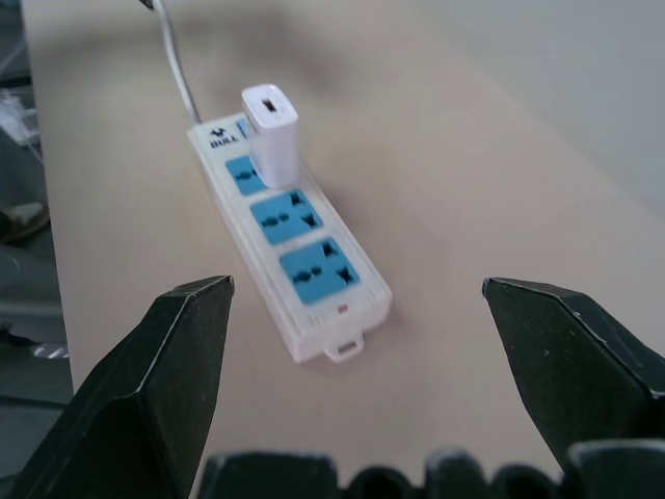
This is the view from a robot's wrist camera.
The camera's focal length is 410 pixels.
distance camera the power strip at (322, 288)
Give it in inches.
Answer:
approximately 8.4 inches
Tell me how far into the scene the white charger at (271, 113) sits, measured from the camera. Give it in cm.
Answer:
approximately 22.1 centimetres
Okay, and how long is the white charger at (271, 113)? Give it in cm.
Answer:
approximately 5.9 centimetres
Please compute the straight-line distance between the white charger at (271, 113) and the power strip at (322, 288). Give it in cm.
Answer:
approximately 9.7 centimetres
